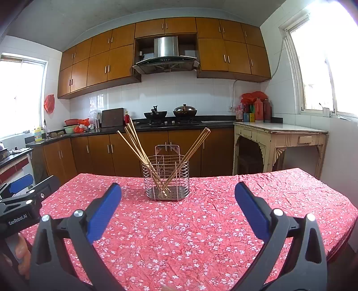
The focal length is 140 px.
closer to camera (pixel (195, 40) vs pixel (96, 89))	pixel (195, 40)
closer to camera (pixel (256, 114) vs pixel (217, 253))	pixel (217, 253)
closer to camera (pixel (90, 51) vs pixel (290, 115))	pixel (290, 115)
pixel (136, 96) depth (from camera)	2.00 m
